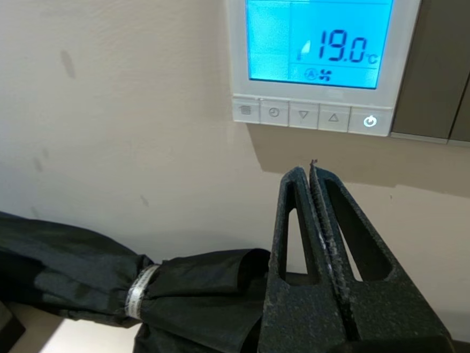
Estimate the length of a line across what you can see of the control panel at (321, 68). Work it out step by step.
Real size ≈ 8.4 cm
Endpoints: (231, 68), (404, 68)
Apparent size = 404 - 231 = 173 px
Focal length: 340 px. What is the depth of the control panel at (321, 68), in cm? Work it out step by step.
Distance = focal length · real size / apparent size = 340 · 8.4 / 173 = 16.5 cm
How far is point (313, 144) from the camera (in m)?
0.214
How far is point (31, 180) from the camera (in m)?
0.300
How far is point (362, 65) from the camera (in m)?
0.162
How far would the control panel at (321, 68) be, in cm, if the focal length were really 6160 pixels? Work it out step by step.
Distance = focal length · real size / apparent size = 6160 · 8.4 / 173 = 299.1 cm
